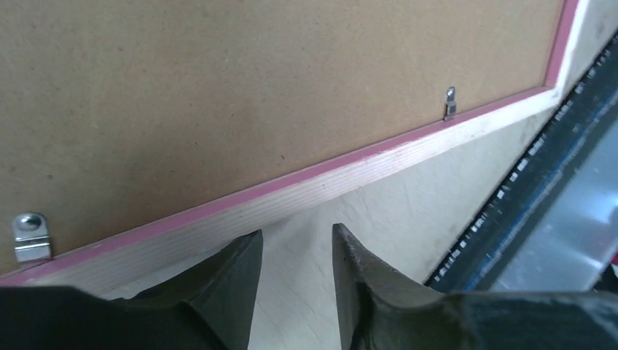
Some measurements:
Q1. Is the small metal clip at (33, 249) sitting left or right of the fingertips?
A1. left

